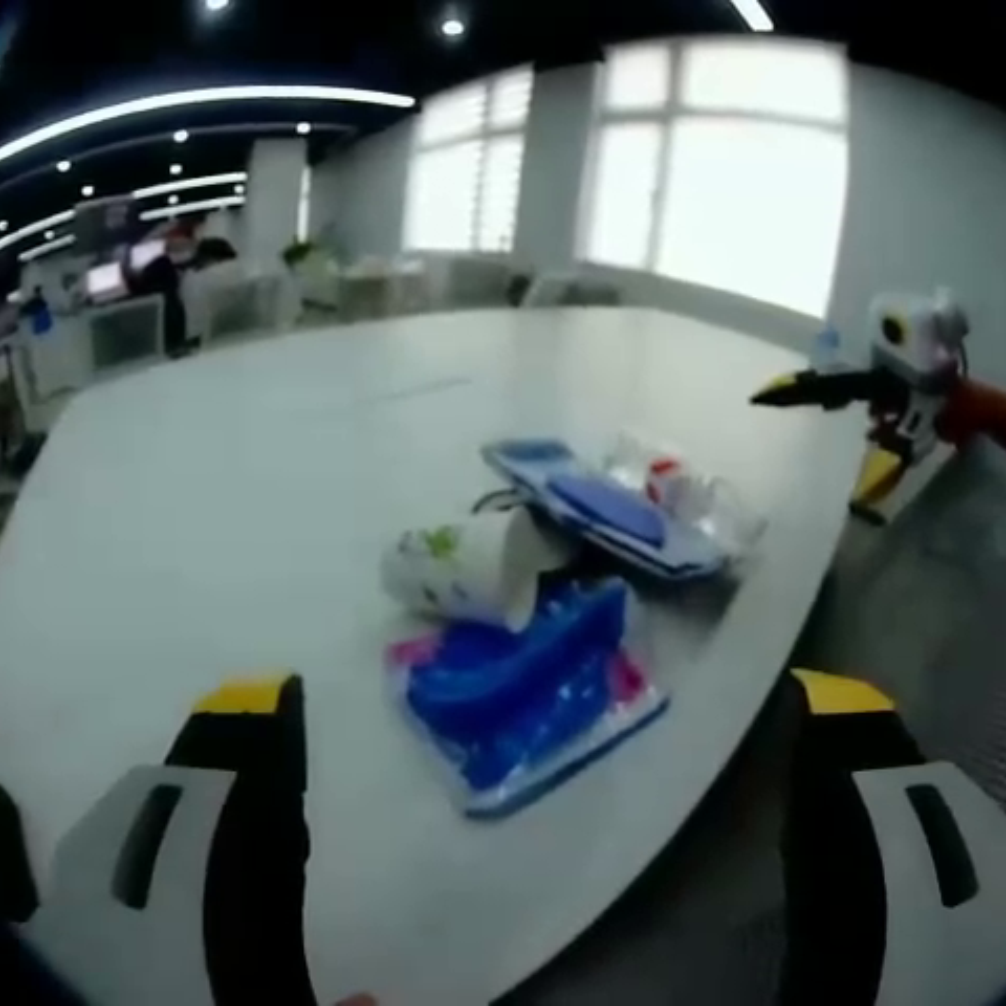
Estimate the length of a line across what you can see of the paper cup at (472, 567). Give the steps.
Actual size ≈ 6.0 cm
Edges: (463, 618), (483, 513)
Size in the image = √((483 - 463)² + (618 - 513)²) = 107 px
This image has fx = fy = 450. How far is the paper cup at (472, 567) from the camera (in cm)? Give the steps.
Distance = focal length · actual size / size in the image = 450 · 6.0 / 107 = 25.2 cm
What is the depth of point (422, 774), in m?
0.178
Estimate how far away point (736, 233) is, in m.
2.049
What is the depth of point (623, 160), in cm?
231.5
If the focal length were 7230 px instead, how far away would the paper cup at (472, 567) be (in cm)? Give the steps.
Distance = focal length · actual size / size in the image = 7230 · 6.0 / 107 = 405.4 cm
